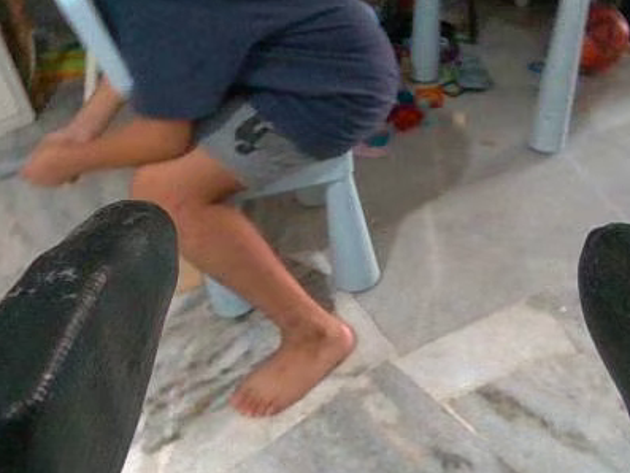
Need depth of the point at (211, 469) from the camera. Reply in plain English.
Estimated at 903 millimetres.

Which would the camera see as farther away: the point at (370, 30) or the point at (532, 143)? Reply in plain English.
The point at (532, 143) is the more distant one.

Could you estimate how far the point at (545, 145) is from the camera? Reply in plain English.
Roughly 1383 millimetres.

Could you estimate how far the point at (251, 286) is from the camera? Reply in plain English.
It's roughly 918 millimetres from the lens.

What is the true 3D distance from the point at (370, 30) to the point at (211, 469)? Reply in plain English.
Best guess: 651 millimetres.

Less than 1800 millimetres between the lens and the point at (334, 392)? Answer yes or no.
Yes.

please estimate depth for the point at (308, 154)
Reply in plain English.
About 917 millimetres.

